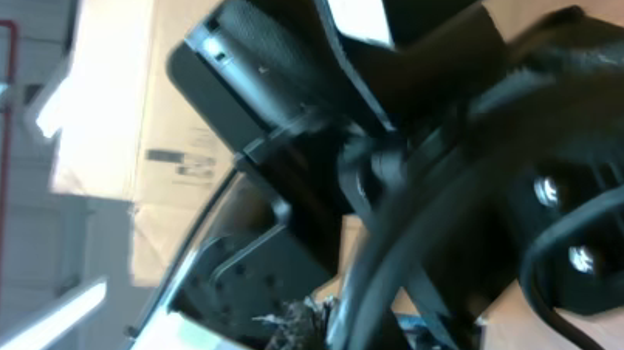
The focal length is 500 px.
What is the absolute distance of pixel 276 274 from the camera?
8.91 inches

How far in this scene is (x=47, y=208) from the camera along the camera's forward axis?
354.4 cm

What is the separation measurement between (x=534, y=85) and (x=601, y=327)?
1.702 ft

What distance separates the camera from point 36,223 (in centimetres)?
355.7

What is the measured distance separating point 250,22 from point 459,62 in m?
0.081

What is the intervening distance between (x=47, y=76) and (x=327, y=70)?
143.32 inches

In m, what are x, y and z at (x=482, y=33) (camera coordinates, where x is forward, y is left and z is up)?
(0.154, -0.055, 0.045)

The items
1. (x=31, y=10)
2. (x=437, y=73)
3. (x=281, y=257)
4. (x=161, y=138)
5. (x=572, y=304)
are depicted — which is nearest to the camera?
(x=572, y=304)

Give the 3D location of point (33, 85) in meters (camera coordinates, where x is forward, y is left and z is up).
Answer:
(3.356, 1.791, 0.581)

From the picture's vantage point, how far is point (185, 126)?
3.120 ft

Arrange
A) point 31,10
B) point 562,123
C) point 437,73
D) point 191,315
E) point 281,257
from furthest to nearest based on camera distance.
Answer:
1. point 31,10
2. point 191,315
3. point 281,257
4. point 437,73
5. point 562,123

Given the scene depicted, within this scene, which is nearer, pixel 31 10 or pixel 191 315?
pixel 191 315

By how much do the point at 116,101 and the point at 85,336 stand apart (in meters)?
3.175

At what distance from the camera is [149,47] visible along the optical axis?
3.088 ft

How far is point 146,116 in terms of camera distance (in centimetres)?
95.4

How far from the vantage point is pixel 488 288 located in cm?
14.3

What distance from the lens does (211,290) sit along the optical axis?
9.35 inches

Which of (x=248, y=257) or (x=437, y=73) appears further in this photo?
(x=248, y=257)

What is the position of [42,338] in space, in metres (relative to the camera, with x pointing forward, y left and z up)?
(3.322, 1.660, -1.007)

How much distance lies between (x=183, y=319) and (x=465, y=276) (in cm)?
15.6

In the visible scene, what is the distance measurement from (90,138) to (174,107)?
169 millimetres

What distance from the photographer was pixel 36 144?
347.1cm

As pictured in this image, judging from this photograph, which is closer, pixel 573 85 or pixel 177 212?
pixel 573 85
